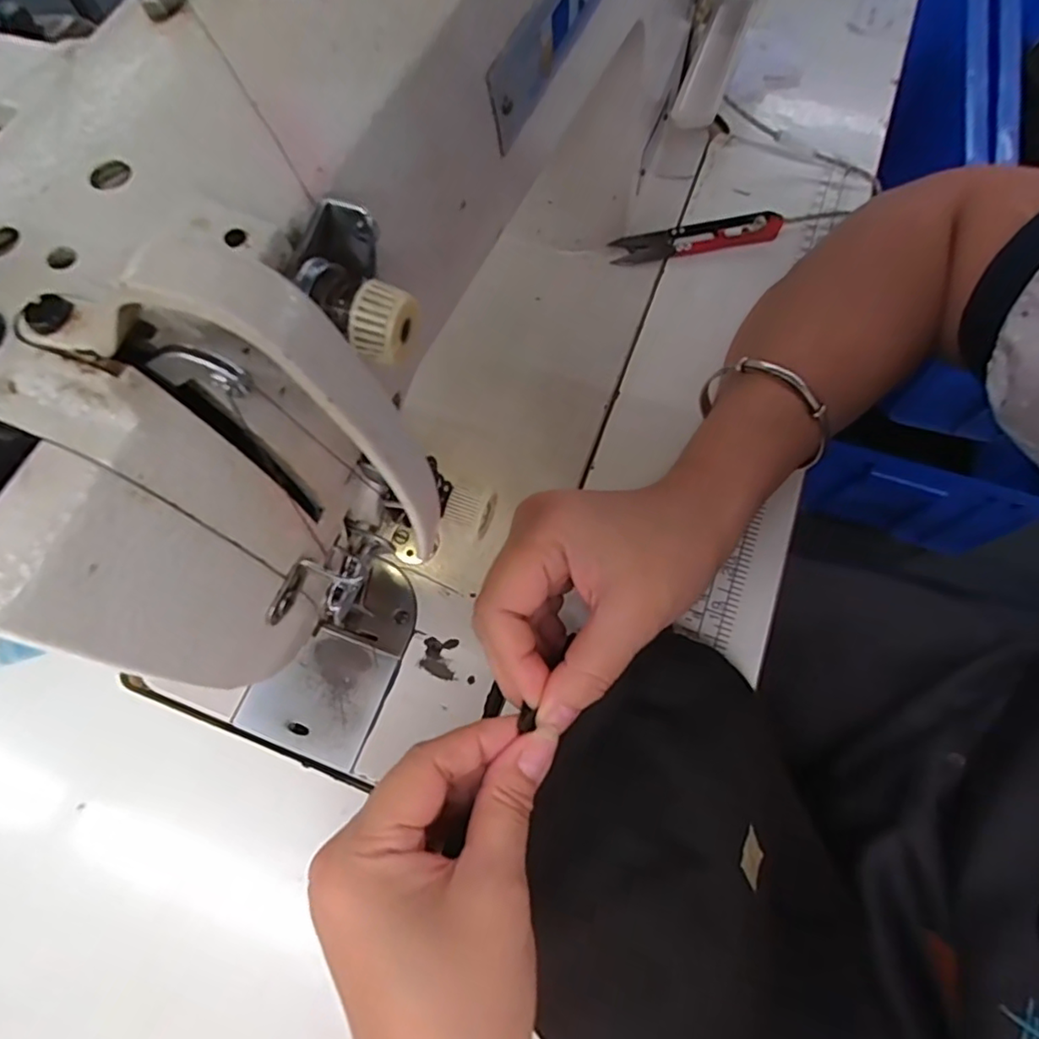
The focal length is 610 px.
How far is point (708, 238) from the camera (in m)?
0.393
